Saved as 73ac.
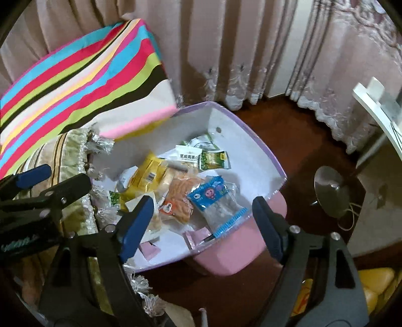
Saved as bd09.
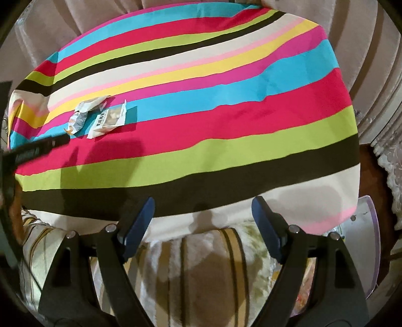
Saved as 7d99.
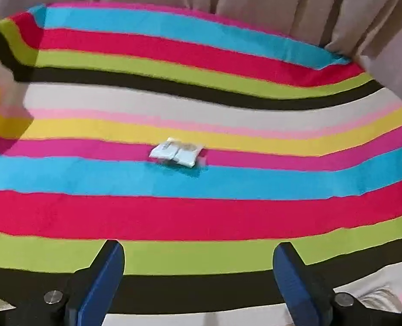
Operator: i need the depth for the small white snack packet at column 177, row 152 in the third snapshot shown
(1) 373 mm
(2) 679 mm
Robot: (1)
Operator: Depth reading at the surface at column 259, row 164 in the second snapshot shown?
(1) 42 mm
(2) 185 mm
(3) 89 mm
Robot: (2)
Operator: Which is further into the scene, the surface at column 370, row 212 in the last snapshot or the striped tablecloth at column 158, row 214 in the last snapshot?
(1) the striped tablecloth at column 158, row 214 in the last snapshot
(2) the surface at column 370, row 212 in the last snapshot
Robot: (2)
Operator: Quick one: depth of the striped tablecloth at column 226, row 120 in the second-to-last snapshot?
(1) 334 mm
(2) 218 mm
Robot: (2)
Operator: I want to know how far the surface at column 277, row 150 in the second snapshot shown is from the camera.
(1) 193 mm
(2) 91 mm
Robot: (1)
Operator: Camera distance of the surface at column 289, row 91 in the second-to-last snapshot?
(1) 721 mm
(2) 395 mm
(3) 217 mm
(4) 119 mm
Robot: (3)
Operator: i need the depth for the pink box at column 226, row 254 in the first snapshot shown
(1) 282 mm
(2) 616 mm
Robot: (1)
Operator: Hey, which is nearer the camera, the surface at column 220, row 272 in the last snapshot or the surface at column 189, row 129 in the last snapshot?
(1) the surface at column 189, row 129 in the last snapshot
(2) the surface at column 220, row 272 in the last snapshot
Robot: (2)
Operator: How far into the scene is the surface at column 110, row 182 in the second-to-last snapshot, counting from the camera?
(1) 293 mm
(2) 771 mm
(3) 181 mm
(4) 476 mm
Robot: (3)
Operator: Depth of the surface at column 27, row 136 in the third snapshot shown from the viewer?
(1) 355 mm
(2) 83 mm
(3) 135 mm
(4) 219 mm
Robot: (1)
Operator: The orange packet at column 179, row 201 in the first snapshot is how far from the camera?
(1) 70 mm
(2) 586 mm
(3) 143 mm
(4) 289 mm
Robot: (4)
